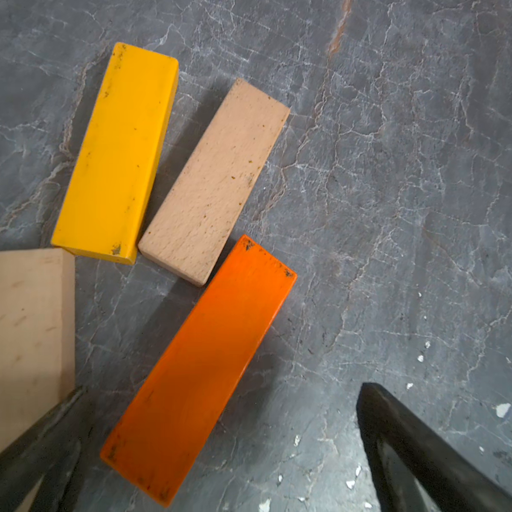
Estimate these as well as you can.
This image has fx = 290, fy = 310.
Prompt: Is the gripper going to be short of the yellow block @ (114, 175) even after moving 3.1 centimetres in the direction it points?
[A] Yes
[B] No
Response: A

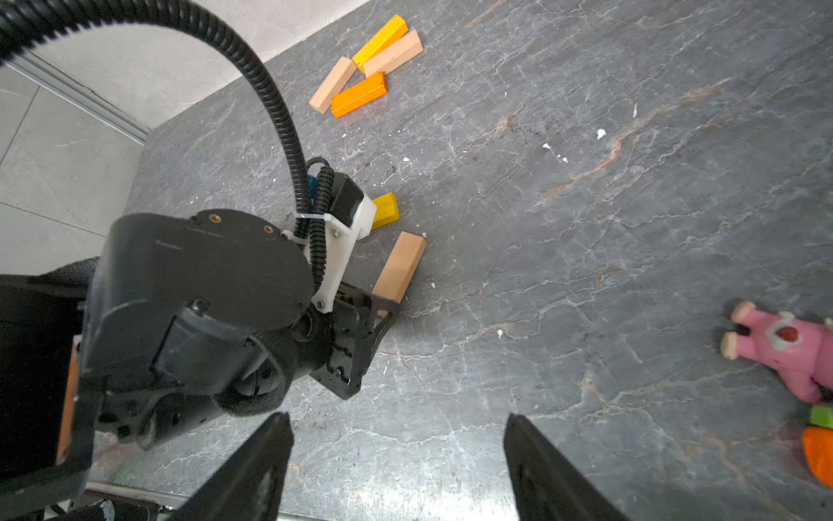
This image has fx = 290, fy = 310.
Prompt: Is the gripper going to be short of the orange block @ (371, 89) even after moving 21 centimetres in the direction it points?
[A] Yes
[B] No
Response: A

